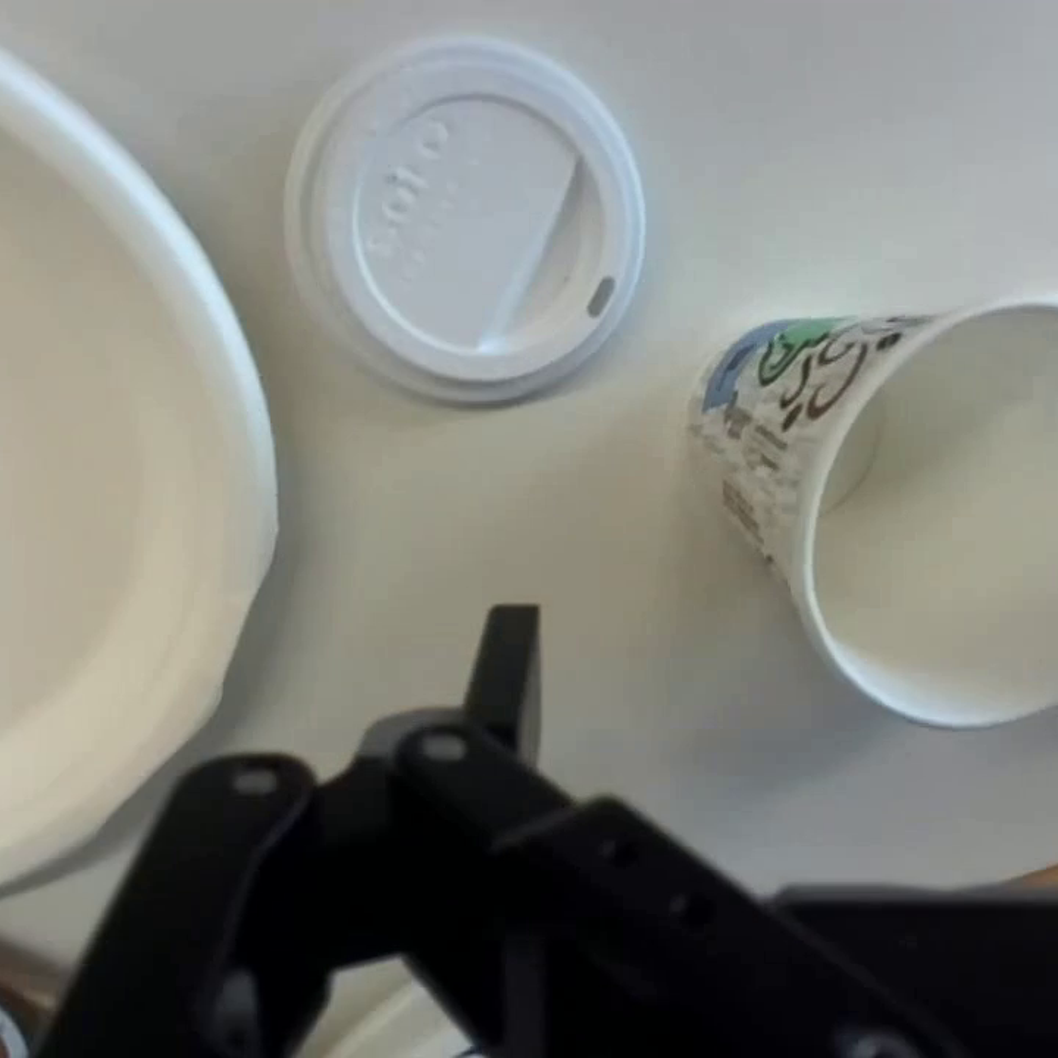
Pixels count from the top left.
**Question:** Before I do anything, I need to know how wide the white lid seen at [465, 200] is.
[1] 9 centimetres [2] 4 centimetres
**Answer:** [1]

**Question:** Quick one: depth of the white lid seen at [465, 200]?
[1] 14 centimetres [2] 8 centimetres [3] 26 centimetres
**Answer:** [3]

